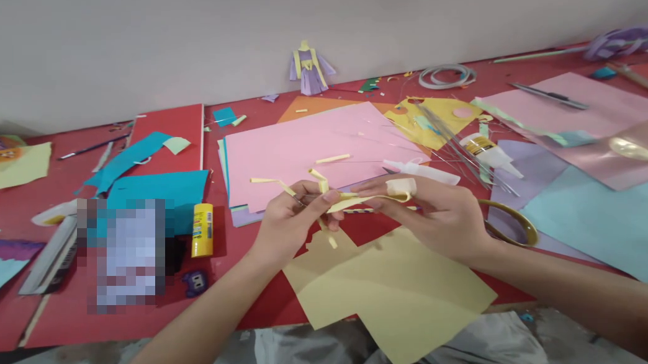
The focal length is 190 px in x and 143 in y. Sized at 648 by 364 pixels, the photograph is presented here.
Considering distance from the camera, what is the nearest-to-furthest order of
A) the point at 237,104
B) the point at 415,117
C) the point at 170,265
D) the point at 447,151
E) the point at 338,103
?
1. the point at 170,265
2. the point at 447,151
3. the point at 415,117
4. the point at 338,103
5. the point at 237,104

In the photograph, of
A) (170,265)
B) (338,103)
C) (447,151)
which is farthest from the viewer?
(338,103)

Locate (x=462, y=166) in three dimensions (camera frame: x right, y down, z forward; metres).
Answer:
(0.206, -0.030, 0.303)

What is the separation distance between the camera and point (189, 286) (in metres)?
0.237

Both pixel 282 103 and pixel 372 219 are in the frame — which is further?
pixel 282 103

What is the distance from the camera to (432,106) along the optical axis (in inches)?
14.94

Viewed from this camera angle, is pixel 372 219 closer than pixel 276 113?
Yes

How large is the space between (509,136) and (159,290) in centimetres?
58.3

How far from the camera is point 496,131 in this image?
335 millimetres

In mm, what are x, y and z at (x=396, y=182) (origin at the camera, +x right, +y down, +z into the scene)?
(59, 1, 164)

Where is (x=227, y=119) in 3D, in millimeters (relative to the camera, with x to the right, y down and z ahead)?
(-209, -178, 418)

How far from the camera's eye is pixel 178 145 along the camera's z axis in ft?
1.217

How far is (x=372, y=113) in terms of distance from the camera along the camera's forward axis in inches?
15.11

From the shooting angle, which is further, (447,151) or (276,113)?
(276,113)

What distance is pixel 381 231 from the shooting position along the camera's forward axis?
0.252 metres

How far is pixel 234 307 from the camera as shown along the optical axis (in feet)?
0.591

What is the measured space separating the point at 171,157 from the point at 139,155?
0.212ft

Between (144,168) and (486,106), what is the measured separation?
0.632 metres

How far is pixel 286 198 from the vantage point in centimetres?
19.7

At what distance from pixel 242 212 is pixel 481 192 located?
0.345 meters

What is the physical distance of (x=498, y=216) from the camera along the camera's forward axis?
0.259 metres

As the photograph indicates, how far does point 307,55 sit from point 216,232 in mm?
455

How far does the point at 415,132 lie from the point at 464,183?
13.7 centimetres
